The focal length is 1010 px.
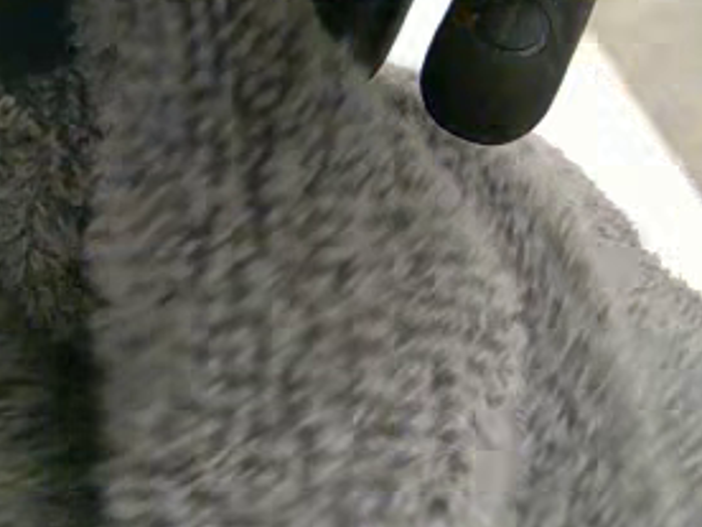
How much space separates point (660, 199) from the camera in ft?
2.22

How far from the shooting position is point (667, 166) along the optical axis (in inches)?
28.56

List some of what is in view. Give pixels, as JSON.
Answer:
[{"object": "towel", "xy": [217, 406]}]

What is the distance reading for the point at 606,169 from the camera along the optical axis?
642 mm

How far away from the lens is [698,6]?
773 millimetres
